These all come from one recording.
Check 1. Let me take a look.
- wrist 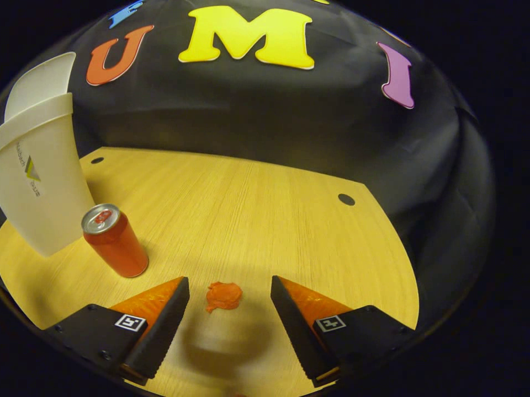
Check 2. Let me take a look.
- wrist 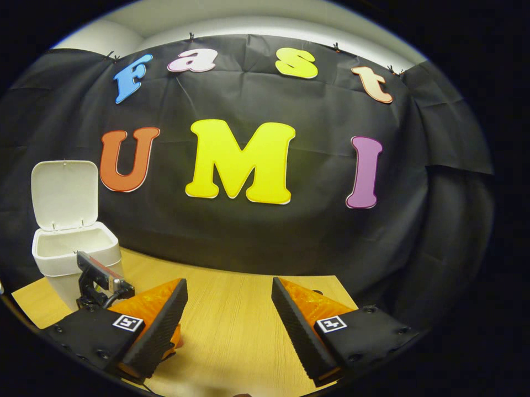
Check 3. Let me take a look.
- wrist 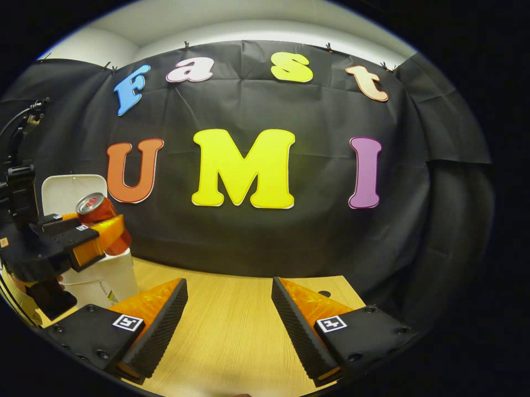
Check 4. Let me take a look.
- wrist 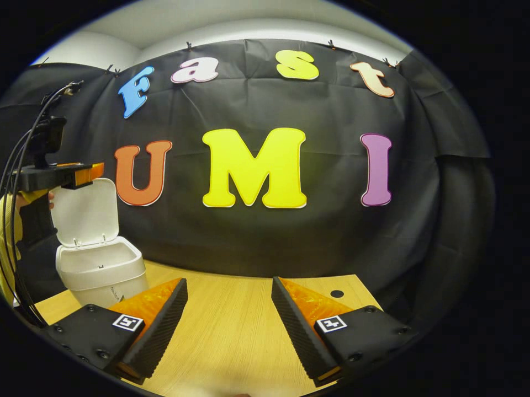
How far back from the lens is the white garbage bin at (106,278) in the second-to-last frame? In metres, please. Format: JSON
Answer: {"result_m": 0.213}
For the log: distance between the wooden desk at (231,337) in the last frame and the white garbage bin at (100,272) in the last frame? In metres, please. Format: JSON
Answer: {"result_m": 0.368}
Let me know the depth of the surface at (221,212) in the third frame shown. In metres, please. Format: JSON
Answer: {"result_m": 0.602}
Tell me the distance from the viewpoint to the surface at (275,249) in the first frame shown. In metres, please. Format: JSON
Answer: {"result_m": 0.279}
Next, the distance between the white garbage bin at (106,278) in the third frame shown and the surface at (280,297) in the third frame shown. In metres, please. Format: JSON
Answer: {"result_m": 0.360}
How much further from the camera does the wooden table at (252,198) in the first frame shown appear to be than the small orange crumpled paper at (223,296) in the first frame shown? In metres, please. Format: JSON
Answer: {"result_m": 0.213}
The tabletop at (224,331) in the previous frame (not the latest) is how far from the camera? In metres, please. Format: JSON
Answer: {"result_m": 0.342}
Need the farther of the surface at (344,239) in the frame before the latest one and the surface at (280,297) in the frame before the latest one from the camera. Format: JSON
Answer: {"result": "surface at (344,239) in the frame before the latest one"}
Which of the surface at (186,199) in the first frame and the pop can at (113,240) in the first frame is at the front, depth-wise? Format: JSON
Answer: {"result": "pop can at (113,240) in the first frame"}
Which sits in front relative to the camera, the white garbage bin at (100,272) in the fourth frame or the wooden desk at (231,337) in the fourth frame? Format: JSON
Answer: {"result": "white garbage bin"}
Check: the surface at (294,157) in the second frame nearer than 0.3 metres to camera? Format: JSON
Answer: {"result": false}
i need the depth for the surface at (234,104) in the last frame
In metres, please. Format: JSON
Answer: {"result_m": 0.579}
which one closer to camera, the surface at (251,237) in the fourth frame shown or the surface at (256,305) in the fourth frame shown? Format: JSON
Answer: {"result": "surface at (256,305) in the fourth frame shown"}
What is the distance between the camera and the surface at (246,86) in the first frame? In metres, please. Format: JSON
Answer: {"result_m": 0.366}
